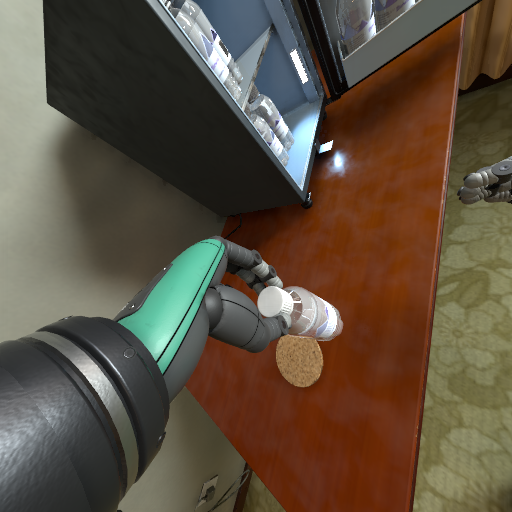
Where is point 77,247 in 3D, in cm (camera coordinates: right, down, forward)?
(-44.0, -2.1, 45.2)

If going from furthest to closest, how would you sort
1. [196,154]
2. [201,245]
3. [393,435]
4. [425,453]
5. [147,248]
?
[425,453] > [147,248] > [196,154] > [393,435] > [201,245]

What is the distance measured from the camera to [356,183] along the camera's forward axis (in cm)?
41.6

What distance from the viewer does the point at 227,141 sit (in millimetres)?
330

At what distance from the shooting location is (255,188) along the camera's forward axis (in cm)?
44.6

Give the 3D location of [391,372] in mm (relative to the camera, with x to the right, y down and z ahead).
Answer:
(203, 174, 274)

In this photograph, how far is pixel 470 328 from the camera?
727 mm

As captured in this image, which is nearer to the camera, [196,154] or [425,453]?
[196,154]

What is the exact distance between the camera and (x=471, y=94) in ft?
3.296

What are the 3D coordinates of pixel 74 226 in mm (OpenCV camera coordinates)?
(-441, -72, 445)

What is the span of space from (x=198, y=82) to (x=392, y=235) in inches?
15.44

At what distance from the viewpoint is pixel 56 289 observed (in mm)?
433

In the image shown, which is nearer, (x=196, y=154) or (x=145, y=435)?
(x=145, y=435)

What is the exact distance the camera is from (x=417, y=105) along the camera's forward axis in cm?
39.0

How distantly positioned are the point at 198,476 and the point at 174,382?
117.0cm

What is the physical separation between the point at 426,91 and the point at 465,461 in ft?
3.759

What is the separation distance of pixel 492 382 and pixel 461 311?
0.245 metres

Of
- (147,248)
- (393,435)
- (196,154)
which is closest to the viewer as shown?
(393,435)

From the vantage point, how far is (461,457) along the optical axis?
0.641 metres

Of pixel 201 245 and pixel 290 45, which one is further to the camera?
pixel 290 45

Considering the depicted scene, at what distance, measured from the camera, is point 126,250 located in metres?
0.526

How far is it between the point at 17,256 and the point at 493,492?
1.481 m

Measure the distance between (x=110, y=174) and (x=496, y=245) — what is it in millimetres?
1419
